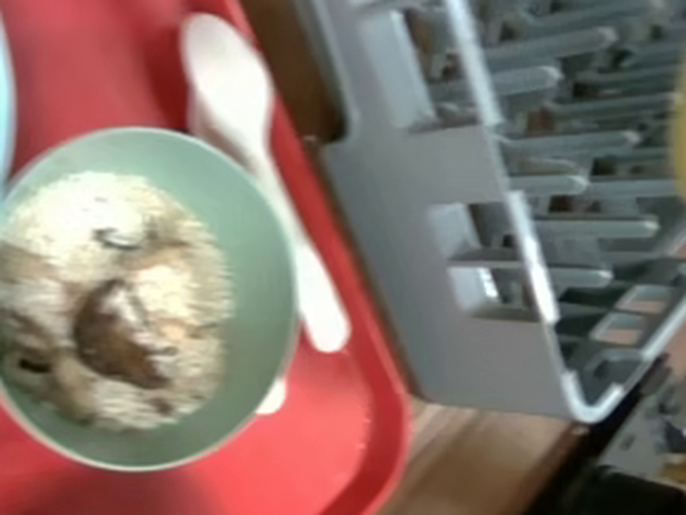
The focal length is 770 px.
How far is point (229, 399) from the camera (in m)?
0.311
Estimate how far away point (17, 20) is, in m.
0.267
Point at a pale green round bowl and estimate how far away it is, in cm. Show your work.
Position in the image: (148, 153)
Edge pixels: (131, 129), (131, 471)
Span in pixels = 471 − 129 = 342 px
Physical span ≈ 11.9 cm
Depth = focal length × physical span ÷ span in pixels = 770 × 11.9 ÷ 342 = 26.8 cm
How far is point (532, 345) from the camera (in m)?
0.366
